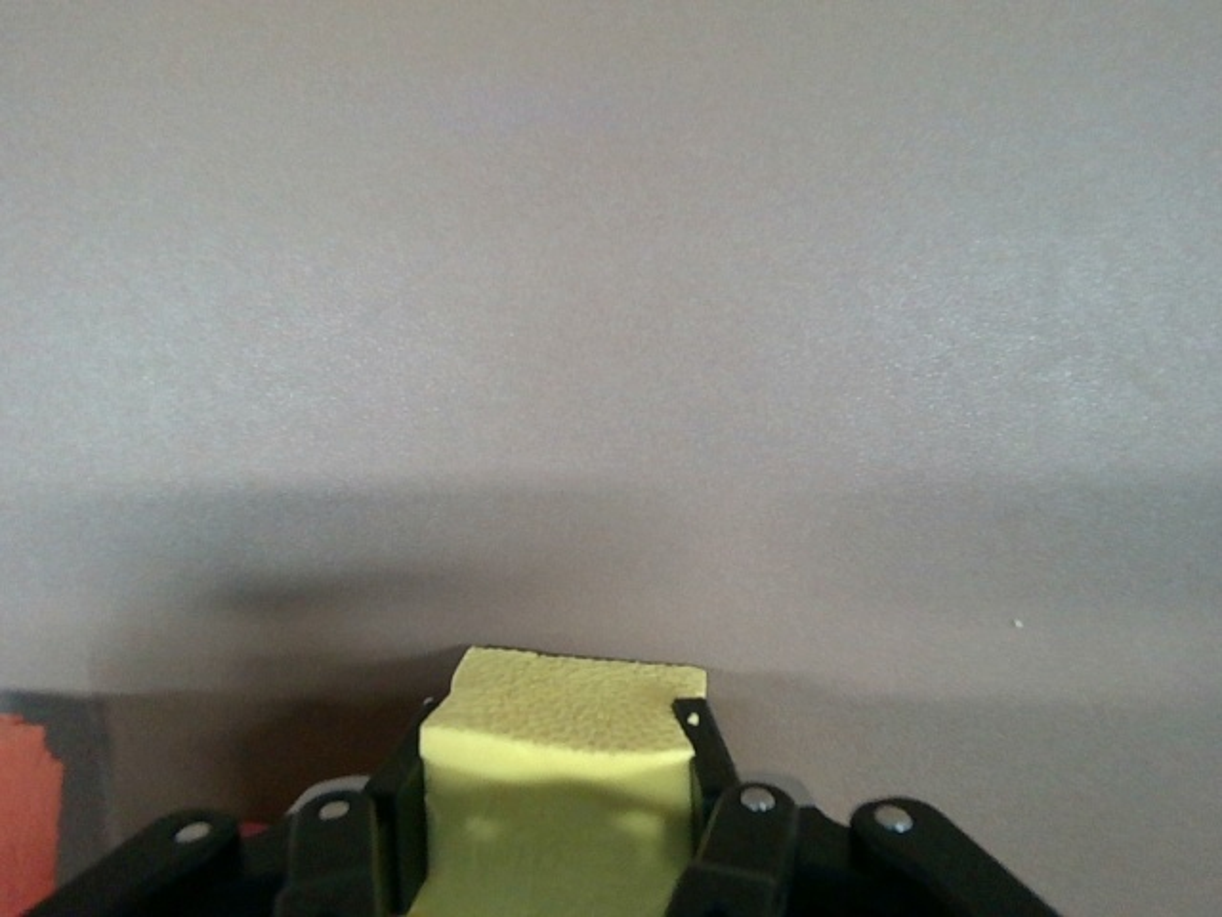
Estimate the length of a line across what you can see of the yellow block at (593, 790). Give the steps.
True size ≈ 4.7 cm
Opposite edges: (425, 780), (690, 797)
Apparent size = √((690 - 425)² + (797 - 780)²) = 266 px
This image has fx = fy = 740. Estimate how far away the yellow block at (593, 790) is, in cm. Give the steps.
Distance = focal length × true size / apparent size = 740 × 4.7 / 266 = 13.1 cm
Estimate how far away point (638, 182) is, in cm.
18.6
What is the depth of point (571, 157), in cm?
18.7
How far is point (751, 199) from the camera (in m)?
0.183
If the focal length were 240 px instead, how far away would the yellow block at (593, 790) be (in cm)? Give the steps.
Distance = focal length × true size / apparent size = 240 × 4.7 / 266 = 4.2 cm
